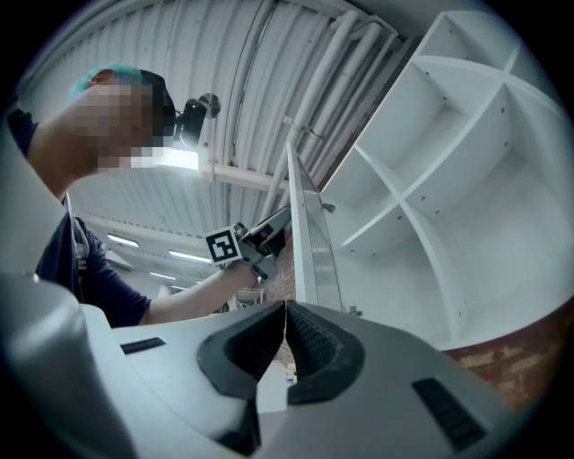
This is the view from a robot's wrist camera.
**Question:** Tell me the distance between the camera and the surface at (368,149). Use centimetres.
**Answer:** 44.4 cm

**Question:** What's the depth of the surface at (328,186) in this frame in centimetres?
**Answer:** 57.9 cm

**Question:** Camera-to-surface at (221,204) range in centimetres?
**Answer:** 199.9 cm

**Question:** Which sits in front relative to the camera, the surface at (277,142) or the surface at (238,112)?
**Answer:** The surface at (238,112)

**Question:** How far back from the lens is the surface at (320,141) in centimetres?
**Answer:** 97.2 cm

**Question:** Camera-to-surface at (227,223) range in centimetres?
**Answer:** 242.6 cm

